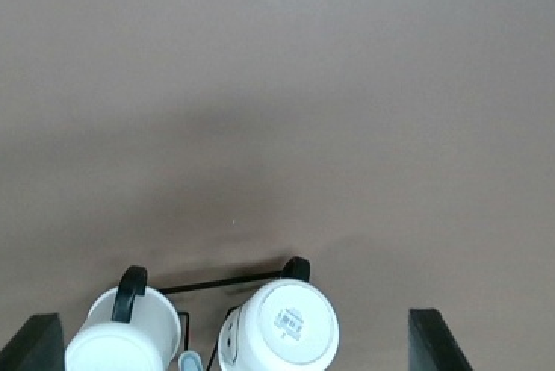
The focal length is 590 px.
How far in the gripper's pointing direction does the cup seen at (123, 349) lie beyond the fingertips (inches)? 11.9in
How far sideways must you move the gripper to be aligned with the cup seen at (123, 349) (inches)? 4.5in to the left
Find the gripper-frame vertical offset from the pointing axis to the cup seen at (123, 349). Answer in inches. 6.9in down
